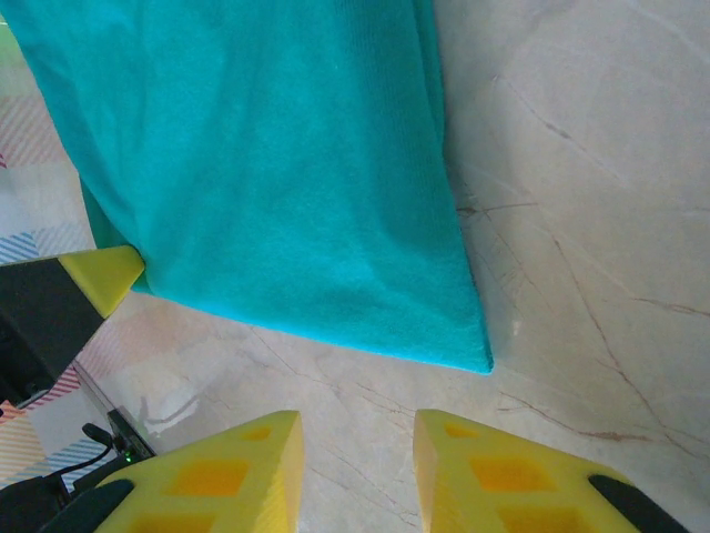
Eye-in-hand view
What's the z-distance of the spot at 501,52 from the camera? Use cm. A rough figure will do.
8
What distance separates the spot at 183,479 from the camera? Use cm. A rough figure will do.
7
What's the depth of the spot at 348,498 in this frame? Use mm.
173
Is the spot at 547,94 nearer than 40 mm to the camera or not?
no
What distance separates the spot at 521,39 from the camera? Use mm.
76
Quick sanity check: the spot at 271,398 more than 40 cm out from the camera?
no
